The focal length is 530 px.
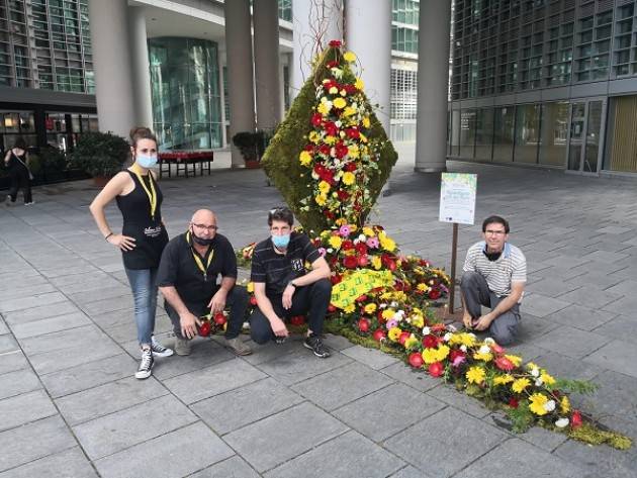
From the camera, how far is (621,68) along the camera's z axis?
52.8 ft

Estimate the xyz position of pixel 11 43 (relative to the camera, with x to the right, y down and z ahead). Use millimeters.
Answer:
(-12709, -8082, 21828)

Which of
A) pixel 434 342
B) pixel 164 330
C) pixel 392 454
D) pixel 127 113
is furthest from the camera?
pixel 127 113

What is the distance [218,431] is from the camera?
10.3 feet

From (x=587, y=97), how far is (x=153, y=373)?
57.9 ft

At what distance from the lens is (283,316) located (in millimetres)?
4340

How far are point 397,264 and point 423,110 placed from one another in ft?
49.0

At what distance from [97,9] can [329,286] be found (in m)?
14.9

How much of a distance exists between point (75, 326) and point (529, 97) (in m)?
19.9

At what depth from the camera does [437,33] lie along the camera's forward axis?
720 inches

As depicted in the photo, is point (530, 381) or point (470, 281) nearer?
point (530, 381)

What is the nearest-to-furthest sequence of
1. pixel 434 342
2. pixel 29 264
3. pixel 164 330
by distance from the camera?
pixel 434 342, pixel 164 330, pixel 29 264

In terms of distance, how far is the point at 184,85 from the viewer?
38250 millimetres

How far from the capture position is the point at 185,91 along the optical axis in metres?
38.5

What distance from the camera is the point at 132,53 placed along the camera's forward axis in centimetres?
2808

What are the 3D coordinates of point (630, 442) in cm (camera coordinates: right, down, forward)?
(174, 114, 295)

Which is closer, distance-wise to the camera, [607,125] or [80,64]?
[607,125]

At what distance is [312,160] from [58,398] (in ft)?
10.1

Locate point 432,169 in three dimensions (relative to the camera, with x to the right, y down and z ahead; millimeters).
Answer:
(4272, -2620, 19797)

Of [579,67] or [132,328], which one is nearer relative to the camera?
[132,328]

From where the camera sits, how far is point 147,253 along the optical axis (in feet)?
12.7

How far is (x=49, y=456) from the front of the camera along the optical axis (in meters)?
2.92

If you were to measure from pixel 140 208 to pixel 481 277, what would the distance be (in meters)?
2.86
